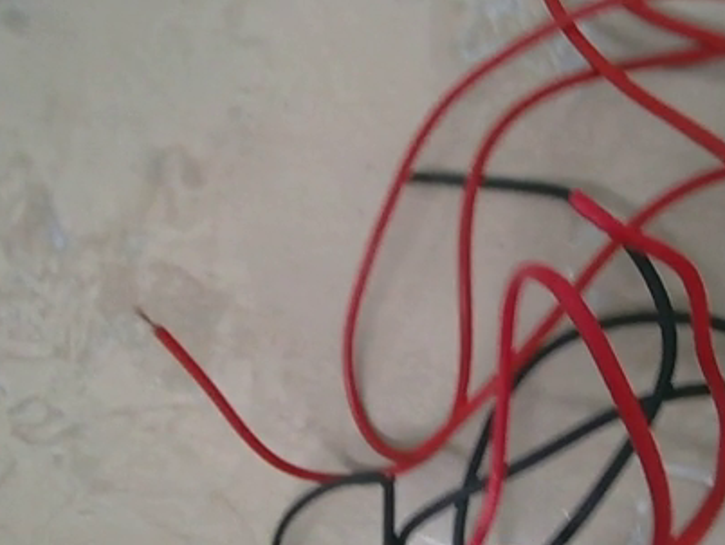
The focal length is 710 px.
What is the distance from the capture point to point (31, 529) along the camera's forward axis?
0.300 meters

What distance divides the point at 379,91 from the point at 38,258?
0.178 m

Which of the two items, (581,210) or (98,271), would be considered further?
(98,271)

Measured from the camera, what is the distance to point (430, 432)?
194mm

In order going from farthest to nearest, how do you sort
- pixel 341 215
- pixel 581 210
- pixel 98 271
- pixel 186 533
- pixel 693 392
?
1. pixel 98 271
2. pixel 186 533
3. pixel 341 215
4. pixel 581 210
5. pixel 693 392

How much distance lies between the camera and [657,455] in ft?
0.513

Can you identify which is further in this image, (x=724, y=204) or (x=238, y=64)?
(x=238, y=64)

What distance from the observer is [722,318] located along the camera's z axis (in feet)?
0.504

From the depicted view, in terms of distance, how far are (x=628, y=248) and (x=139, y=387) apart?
184 millimetres

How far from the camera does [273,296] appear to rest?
232 mm

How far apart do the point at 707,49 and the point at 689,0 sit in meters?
0.013

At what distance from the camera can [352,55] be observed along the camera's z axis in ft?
0.726

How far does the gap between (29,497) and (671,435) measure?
26.4cm

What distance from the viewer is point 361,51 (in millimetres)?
219

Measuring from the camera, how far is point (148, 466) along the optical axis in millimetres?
260

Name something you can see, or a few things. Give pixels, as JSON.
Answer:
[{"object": "red cable", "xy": [495, 450]}]

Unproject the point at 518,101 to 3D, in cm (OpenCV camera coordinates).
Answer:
(4.1, -4.4, 18.8)

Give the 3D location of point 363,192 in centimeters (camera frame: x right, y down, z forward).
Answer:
(0.1, -2.4, 21.4)
